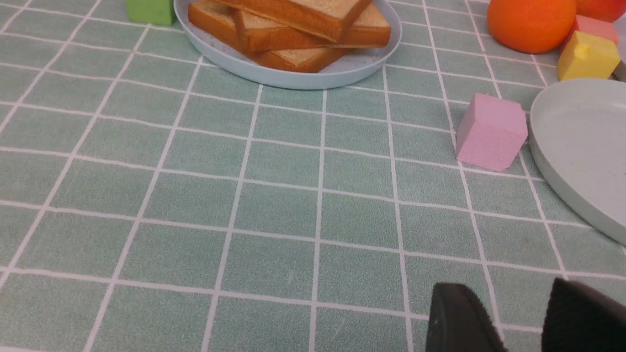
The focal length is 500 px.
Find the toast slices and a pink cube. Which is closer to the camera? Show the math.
Toast slices: pixel (292, 23), depth ≈ 35.4 cm
Pink cube: pixel (491, 133), depth ≈ 32.0 cm
Comparison: 32.0 < 35.4
Closer to the camera: pink cube
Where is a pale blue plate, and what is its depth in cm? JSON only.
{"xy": [303, 81], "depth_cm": 36.3}
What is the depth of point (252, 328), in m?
0.229
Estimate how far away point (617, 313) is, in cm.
10.0
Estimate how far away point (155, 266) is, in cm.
24.4
